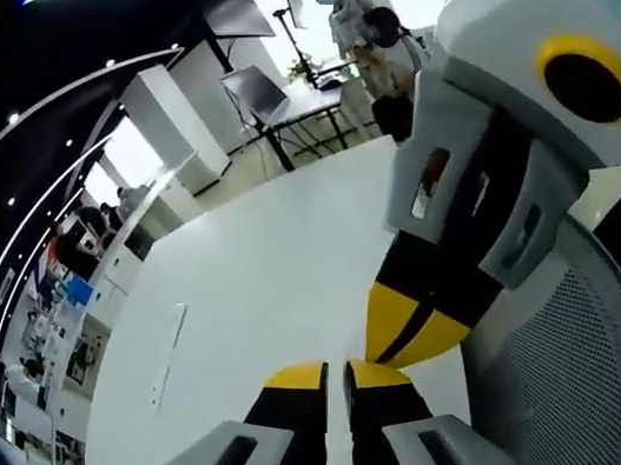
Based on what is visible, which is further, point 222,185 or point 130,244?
point 222,185

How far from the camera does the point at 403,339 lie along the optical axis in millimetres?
105

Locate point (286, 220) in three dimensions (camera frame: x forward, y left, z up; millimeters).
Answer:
(640, 61, 30)

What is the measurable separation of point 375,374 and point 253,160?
4664 millimetres

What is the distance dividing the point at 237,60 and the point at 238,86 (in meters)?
4.150

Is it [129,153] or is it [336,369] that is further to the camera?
[129,153]

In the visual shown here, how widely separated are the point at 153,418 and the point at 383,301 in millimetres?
640

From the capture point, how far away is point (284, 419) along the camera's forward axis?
58 mm

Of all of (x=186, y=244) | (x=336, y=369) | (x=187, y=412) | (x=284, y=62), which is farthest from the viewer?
(x=284, y=62)

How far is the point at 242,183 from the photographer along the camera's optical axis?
3.767 metres

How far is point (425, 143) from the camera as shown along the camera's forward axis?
8.1 cm

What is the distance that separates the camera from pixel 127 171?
14.797ft

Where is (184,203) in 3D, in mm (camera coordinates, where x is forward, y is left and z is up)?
(3193, 1787, 430)

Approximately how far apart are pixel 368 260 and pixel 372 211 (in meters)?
0.126

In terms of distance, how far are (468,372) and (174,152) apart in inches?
192.42

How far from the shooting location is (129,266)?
2.026 metres

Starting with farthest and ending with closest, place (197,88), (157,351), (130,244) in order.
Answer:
(197,88), (130,244), (157,351)

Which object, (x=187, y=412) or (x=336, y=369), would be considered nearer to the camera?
(x=336, y=369)

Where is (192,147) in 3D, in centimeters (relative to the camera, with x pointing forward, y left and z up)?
(386.7, 209.0, 150.1)

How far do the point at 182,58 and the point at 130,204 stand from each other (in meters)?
3.047

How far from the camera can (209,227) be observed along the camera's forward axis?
3.050 feet

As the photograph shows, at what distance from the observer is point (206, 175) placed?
13.736 feet

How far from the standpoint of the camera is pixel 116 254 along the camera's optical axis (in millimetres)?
1973
